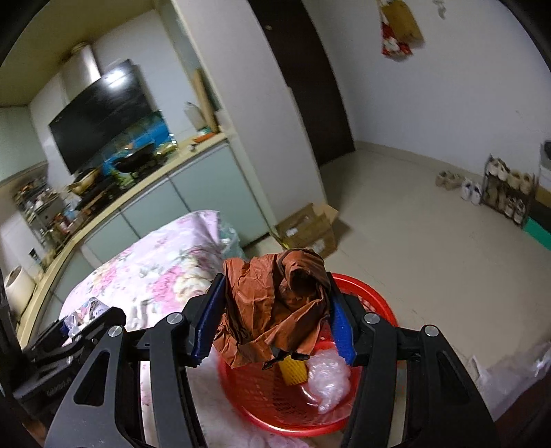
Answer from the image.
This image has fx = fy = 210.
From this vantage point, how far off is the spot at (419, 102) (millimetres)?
Along the camera's viewing axis, the spot at (419, 102) is 1128 mm out.
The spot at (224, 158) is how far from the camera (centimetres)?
The camera sees the spot at (224, 158) at a depth of 111.4 cm.
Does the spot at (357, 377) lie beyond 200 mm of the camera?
Yes.
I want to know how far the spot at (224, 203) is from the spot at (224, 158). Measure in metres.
The straight-line distance between the spot at (224, 203) and the spot at (224, 158) is 0.272 m.
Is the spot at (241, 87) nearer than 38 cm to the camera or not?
No.
